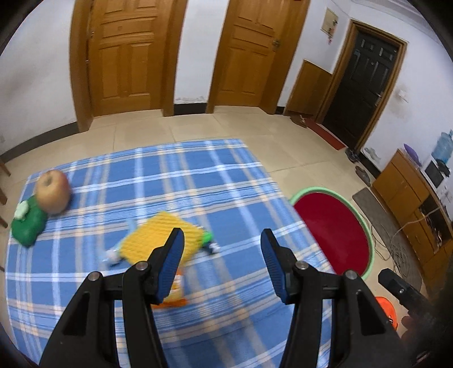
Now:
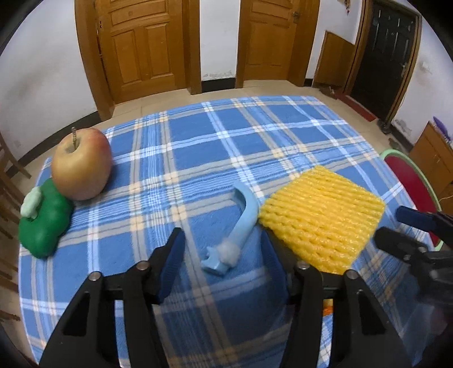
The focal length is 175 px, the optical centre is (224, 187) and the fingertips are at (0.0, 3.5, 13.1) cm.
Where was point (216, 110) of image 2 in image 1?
[143, 157]
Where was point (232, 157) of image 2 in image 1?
[138, 198]
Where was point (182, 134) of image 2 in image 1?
[114, 176]
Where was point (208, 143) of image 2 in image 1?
[127, 186]
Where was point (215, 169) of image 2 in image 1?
[125, 205]
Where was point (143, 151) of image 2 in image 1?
[89, 187]
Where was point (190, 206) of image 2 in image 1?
[106, 226]
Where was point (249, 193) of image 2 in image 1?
[132, 225]
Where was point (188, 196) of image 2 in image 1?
[106, 220]
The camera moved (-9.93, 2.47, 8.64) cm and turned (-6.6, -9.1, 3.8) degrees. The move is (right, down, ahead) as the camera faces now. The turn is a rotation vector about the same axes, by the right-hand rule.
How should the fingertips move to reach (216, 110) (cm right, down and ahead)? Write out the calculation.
In image 1: (143, 157)
Lens distortion: too large to triangulate
Depth by eye ≈ 23.1 cm
Right of the camera ≈ -1.1 cm
Down from the camera ≈ -10.9 cm
From the fingertips = (right, down, depth) - fingertips = (-1.1, -10.9, 23.1) - (0.0, 3.5, 13.1) = (-1.1, -14.4, 10.0) cm
Would the fingertips close on that exact spot? no
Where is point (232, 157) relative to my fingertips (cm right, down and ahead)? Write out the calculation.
In image 1: (138, 198)
Lens distortion: too large to triangulate
Depth by eye ≈ 17.4 cm
Right of the camera = (x - centre x) · depth / focal length = (232 - 224) · 17.4 / 175 = 0.8 cm
Down from the camera = (y - centre y) · depth / focal length = (157 - 187) · 17.4 / 175 = -3.0 cm
From the fingertips = (right, down, depth) - fingertips = (0.8, -3.0, 17.4) - (0.0, 3.5, 13.1) = (0.8, -6.5, 4.3) cm
Would the fingertips close on that exact spot? no
